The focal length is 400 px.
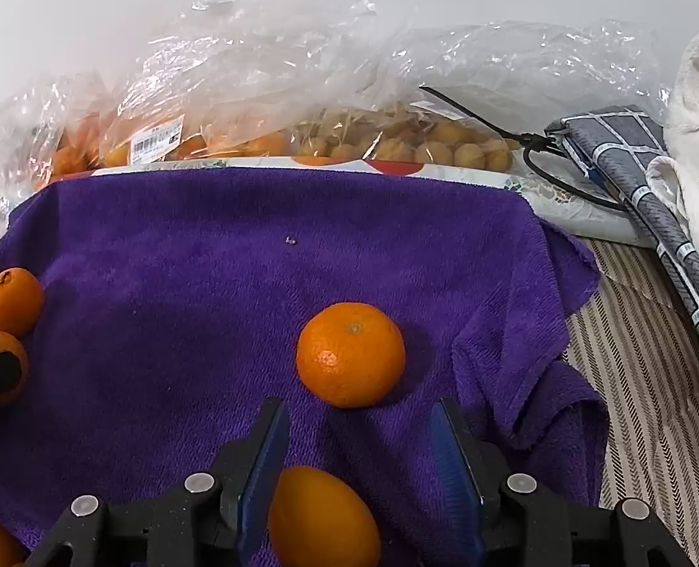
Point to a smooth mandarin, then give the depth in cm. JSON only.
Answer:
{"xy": [324, 528], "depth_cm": 9.0}

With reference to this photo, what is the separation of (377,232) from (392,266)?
2.2 cm

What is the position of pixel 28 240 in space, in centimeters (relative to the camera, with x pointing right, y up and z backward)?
(-22.4, 3.4, -20.8)

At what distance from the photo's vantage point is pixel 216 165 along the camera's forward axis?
9.38 inches

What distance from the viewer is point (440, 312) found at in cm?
17.5

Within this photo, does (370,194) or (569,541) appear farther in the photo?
(370,194)

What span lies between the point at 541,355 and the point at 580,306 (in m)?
0.080

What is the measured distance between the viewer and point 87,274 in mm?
208

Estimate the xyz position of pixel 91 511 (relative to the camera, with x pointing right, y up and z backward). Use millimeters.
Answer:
(-54, -46, -59)

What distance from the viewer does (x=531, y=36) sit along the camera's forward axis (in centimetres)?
18.7

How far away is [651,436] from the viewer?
0.127m

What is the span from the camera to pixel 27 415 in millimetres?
138

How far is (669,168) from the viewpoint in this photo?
15.5cm

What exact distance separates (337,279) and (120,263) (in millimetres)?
136

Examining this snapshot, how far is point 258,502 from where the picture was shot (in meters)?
0.075

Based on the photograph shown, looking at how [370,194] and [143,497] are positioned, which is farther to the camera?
[370,194]

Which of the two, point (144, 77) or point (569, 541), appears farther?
point (144, 77)

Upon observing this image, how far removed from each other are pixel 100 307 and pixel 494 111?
0.954ft
